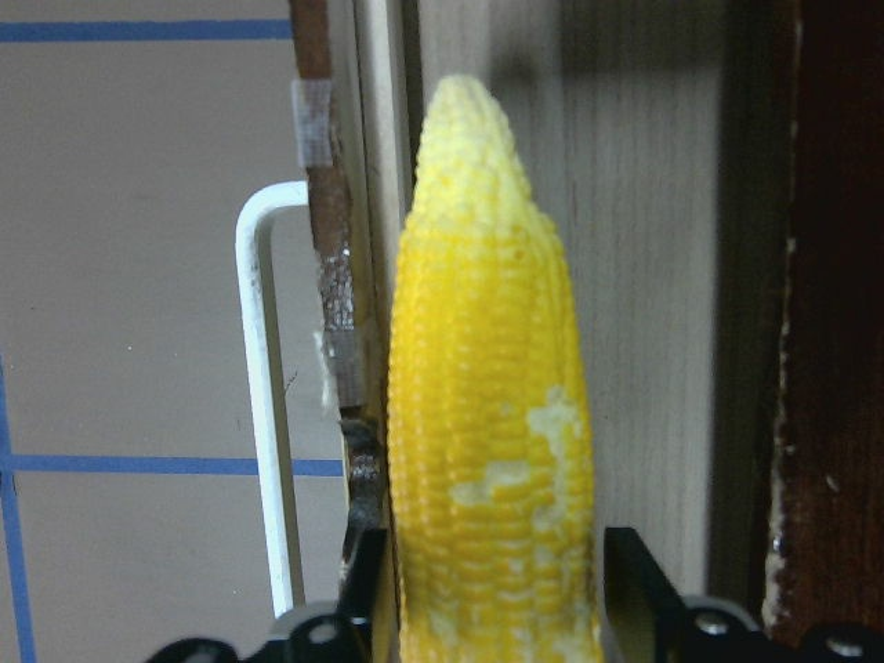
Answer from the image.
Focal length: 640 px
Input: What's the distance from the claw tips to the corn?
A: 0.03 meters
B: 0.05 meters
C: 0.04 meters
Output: B
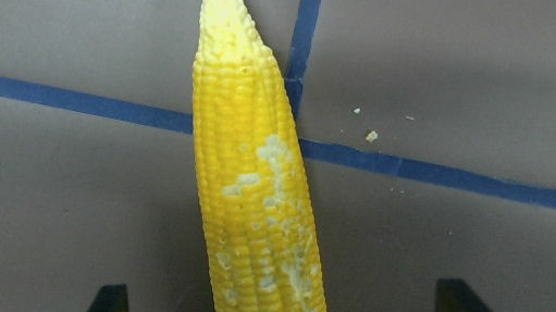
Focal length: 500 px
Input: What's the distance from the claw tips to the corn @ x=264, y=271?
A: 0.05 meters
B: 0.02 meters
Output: A
